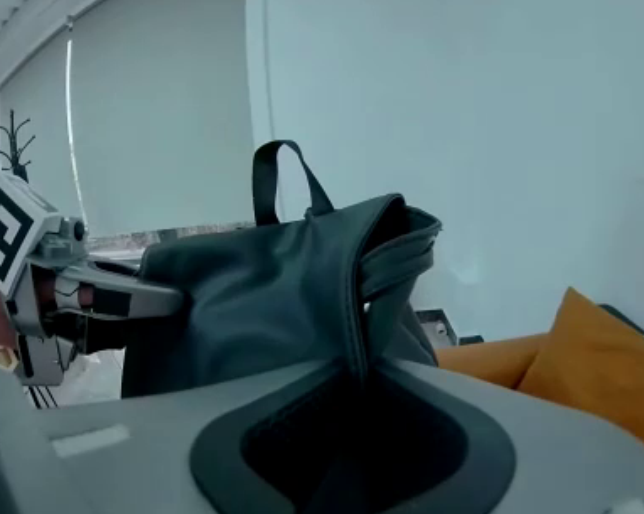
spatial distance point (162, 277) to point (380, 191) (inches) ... 46
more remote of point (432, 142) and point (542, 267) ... point (432, 142)
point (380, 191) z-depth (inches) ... 49
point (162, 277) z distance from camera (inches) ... 8
